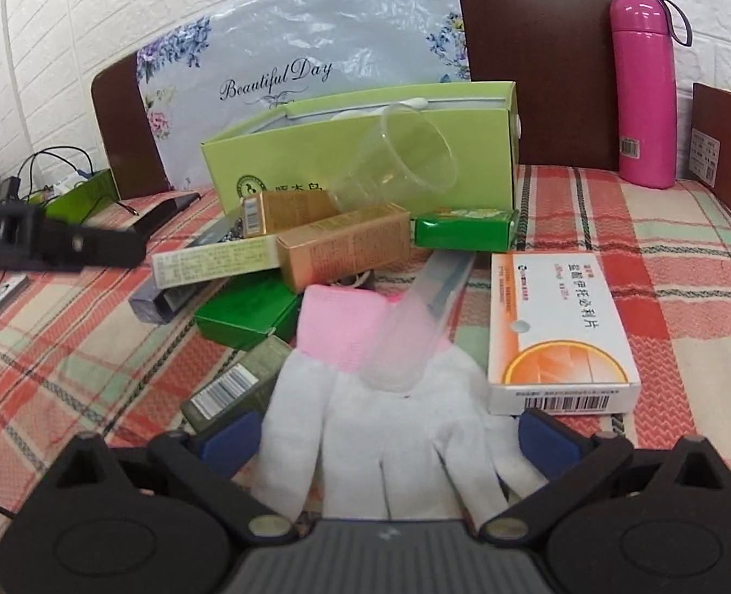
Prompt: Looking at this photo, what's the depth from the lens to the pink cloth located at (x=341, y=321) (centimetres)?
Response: 20.7 centimeters.

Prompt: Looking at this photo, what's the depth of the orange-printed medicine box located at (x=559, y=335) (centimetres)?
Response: 16.8 centimeters.

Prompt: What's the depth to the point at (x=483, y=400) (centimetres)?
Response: 16.5 centimeters.

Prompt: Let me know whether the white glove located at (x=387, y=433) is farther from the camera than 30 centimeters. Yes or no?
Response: No.

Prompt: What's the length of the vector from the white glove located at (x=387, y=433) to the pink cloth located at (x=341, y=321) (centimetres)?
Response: 7.0 centimeters.

